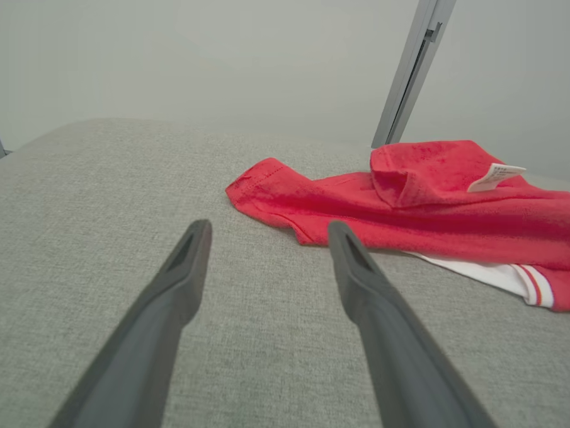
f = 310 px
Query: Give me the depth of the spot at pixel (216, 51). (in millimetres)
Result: Close to 603 mm.
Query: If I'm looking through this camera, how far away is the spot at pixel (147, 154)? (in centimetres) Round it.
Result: The depth is 31 cm.
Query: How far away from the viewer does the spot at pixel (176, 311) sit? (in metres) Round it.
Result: I'd say 0.07 m.
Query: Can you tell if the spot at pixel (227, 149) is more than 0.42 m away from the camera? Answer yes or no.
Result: no
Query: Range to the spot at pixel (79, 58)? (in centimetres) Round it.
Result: That's 63 cm.
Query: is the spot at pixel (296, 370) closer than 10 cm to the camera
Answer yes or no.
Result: no
